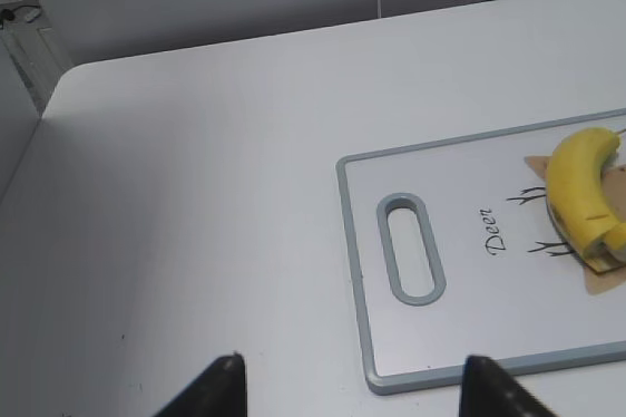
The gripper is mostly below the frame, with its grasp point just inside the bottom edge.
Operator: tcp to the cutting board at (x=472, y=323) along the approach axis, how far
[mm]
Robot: 228 mm
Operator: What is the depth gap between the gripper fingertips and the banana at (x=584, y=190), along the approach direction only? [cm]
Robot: 28.5 cm
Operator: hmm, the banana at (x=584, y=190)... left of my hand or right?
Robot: right
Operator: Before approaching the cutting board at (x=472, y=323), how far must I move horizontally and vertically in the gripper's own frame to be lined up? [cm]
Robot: right 8.5 cm, then down 10.3 cm
